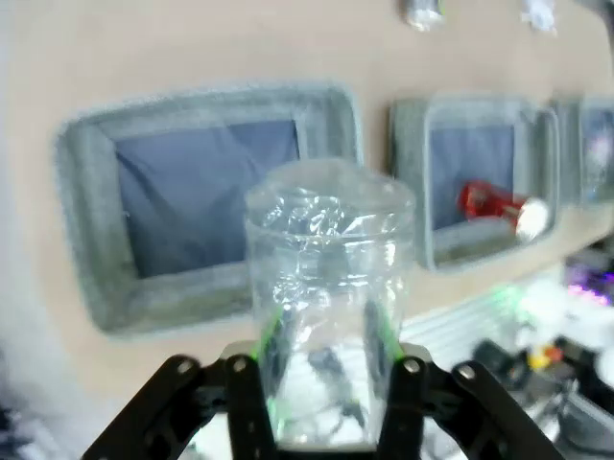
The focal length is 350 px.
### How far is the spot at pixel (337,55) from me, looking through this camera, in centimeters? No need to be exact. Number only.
38

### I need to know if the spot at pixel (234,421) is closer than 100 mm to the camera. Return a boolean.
True

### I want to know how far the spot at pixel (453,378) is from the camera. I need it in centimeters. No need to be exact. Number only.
10

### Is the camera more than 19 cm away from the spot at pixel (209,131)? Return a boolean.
True

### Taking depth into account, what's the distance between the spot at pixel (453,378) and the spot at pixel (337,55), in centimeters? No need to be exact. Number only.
38

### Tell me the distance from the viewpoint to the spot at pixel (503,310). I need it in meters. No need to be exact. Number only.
0.79

